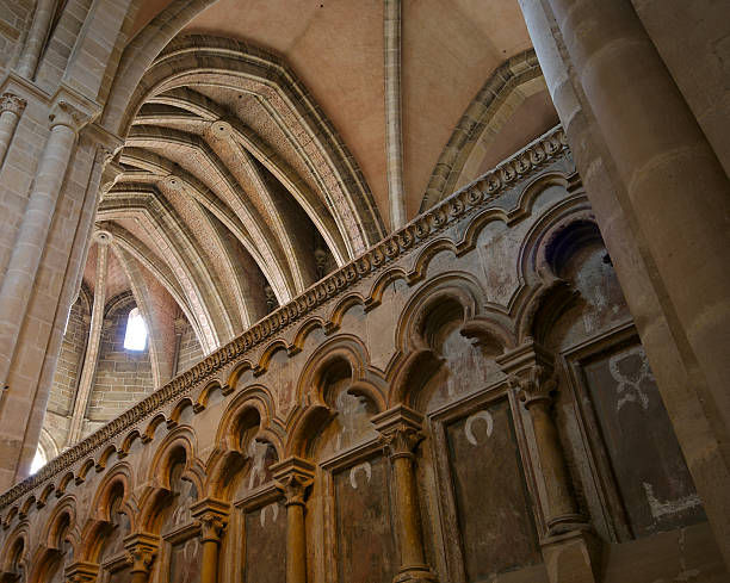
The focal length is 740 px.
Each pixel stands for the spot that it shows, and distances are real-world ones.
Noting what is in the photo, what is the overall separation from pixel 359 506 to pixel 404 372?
80 cm

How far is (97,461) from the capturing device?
626 cm

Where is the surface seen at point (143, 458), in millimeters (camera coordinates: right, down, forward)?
(-1745, 1317, 5812)

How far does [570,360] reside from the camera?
357 cm

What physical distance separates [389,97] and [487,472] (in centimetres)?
1109

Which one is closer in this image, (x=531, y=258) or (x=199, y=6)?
(x=531, y=258)

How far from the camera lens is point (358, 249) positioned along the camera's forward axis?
45.0 ft

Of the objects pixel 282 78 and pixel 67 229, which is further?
pixel 282 78

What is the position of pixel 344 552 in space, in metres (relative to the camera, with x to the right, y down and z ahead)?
(-0.12, 1.45, 4.09)

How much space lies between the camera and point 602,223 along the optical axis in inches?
116

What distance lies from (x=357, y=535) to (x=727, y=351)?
101 inches

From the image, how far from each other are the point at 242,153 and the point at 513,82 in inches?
221

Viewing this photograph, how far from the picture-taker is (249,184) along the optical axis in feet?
52.0

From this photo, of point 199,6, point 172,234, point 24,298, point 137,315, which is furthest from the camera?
point 137,315

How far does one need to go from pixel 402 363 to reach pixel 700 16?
234 centimetres

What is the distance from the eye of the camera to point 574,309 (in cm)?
370

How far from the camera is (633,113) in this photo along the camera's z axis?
259cm

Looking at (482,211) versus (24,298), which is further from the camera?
(24,298)

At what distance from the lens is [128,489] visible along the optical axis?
18.9 ft

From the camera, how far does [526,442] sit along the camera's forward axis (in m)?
3.48

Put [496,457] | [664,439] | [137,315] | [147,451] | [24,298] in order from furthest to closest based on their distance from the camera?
[137,315] > [24,298] > [147,451] > [496,457] > [664,439]

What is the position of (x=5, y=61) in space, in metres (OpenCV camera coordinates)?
(-4.12, -2.64, 8.44)

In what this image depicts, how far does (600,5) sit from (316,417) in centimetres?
283
